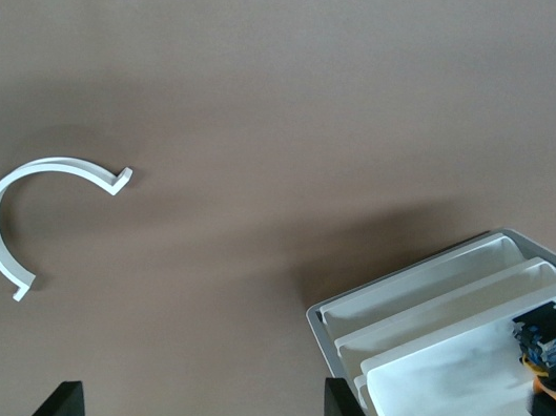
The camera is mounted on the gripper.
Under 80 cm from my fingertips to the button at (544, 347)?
Yes
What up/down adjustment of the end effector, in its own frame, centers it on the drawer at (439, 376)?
Down 10.5 cm
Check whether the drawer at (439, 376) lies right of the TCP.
Yes
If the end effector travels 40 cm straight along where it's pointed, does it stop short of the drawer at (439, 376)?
No
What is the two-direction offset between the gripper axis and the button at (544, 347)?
Right 31.1 cm, down 6.7 cm
